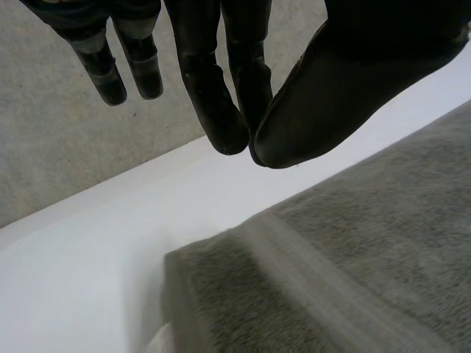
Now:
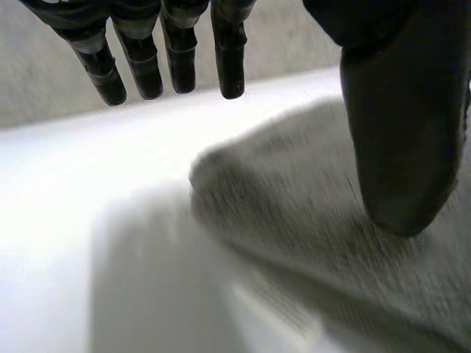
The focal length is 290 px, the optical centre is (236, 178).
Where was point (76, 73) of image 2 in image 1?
[172, 108]
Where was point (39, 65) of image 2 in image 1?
[142, 107]
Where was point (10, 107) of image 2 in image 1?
[122, 151]
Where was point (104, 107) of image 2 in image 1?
[200, 134]
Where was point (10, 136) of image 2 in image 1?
[131, 178]
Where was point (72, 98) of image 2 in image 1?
[171, 131]
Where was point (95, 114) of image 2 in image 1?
[194, 142]
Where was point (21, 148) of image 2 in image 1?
[151, 186]
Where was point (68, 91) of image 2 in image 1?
[167, 126]
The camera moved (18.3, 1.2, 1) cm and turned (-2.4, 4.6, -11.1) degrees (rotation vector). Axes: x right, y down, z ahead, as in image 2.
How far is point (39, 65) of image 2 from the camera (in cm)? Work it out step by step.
Same point in image 1: (142, 107)
Lens distortion: small
Without the rotation = (142, 107) rotated by (2.4, -4.6, 11.1) degrees = (132, 72)
Disparity in x = 132 - 39 = 93 px
Pixels from centre = 132 - 236 = -104 px
Depth = (focal length * move right - pixels from centre * move ahead) / disparity = (290 * 18.3 - (-104) * 1) / 93 = (5307 - (-104)) / 93 = 5411 / 93 = 58.2 cm
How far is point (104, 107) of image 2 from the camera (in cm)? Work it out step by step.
Same point in image 1: (200, 134)
Lens distortion: small
Without the rotation = (200, 134) rotated by (2.4, -4.6, 11.1) degrees = (186, 112)
Disparity in x = 186 - 104 = 82 px
Pixels from centre = 186 - 236 = -50 px
Depth = (focal length * move right - pixels from centre * move ahead) / disparity = (290 * 18.3 - (-50) * 1) / 82 = (5307 - (-50)) / 82 = 5357 / 82 = 65.3 cm
